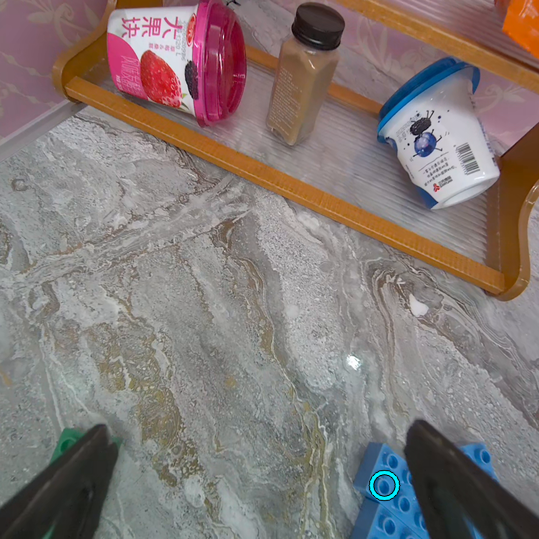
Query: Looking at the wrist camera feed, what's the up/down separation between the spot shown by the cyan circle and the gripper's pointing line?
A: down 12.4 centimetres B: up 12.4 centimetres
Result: A
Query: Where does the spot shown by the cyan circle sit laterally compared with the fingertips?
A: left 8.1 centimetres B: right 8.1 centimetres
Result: B
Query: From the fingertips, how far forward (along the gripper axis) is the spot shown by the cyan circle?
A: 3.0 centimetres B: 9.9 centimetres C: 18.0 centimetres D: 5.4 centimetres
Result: D
